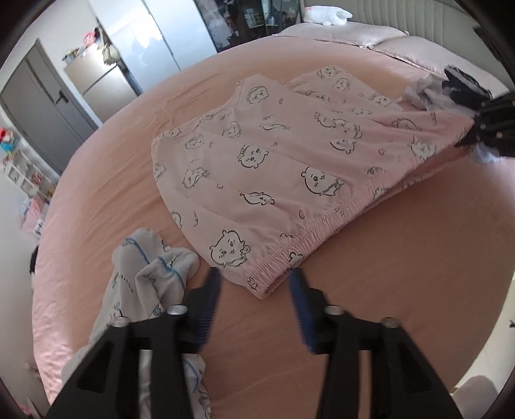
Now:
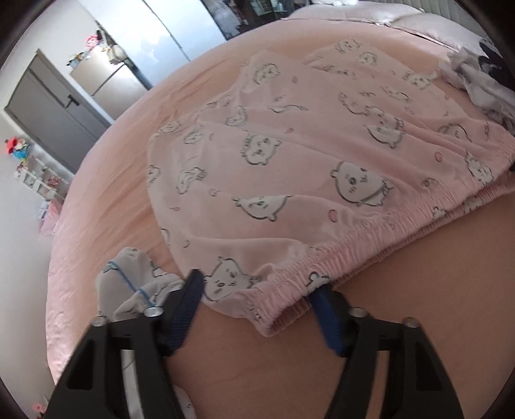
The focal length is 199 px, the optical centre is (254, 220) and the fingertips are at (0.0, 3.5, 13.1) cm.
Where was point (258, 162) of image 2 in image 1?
[251, 166]
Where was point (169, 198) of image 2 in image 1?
[179, 189]
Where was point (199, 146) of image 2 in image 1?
[199, 151]
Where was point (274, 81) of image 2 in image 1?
[264, 102]
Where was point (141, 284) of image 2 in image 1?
[156, 256]
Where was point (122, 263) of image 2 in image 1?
[139, 239]
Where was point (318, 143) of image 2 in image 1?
[294, 154]
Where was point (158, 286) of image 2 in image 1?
[172, 254]
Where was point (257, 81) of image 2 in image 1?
[250, 101]
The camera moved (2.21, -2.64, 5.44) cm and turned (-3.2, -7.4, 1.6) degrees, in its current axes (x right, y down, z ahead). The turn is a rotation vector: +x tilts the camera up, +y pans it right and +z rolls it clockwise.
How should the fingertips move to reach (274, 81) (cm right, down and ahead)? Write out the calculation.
Same point in image 1: (264, 102)
Lens distortion: too large to triangulate
Depth ≈ 21.9 cm
Right of the camera ≈ 2.7 cm
Down from the camera ≈ -18.7 cm
From the fingertips = (right, down, depth) − fingertips = (2.7, -18.7, 21.9) − (0.0, 3.5, 13.1) = (2.7, -22.2, 8.8) cm
Between the fingers? no
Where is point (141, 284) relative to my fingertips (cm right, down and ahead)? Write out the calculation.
Same point in image 1: (156, 256)
Lens distortion: too large to triangulate
Depth ≈ 14.8 cm
Right of the camera ≈ -9.9 cm
Down from the camera ≈ 5.7 cm
From the fingertips = (right, down, depth) − fingertips = (-9.9, 5.7, 14.8) − (0.0, 3.5, 13.1) = (-9.9, 2.2, 1.7) cm
Between the fingers? no
